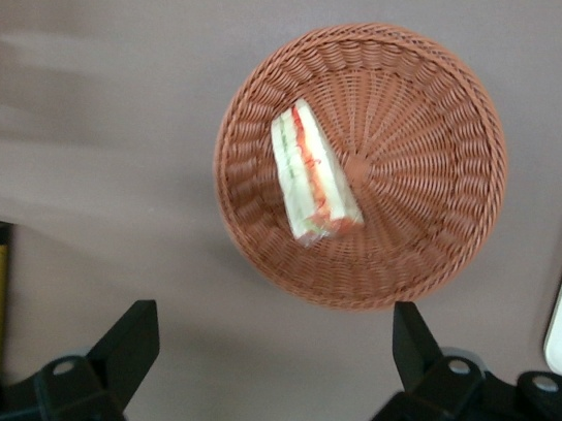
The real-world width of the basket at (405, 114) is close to 28.8 cm.
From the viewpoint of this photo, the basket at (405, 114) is 42.5 cm away.
